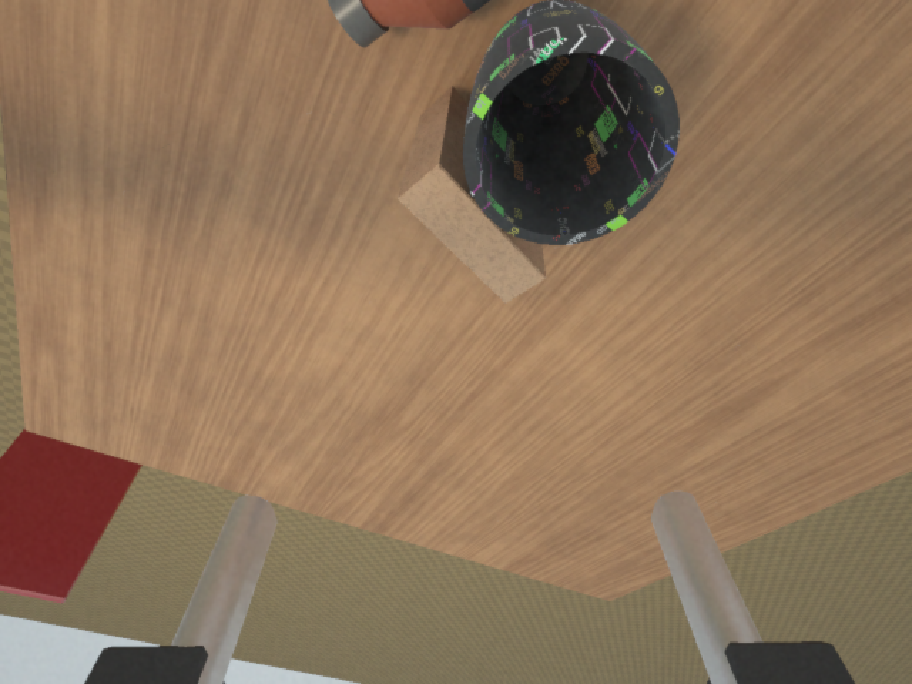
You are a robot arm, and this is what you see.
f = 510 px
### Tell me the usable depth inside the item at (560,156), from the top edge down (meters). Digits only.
0.115

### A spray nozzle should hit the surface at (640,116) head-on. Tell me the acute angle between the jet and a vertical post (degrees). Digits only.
87

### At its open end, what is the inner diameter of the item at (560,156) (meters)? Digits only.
0.068

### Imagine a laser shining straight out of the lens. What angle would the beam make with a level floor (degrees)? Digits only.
46

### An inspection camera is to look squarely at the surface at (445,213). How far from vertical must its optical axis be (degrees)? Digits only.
0

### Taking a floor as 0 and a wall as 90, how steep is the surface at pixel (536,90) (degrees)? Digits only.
0

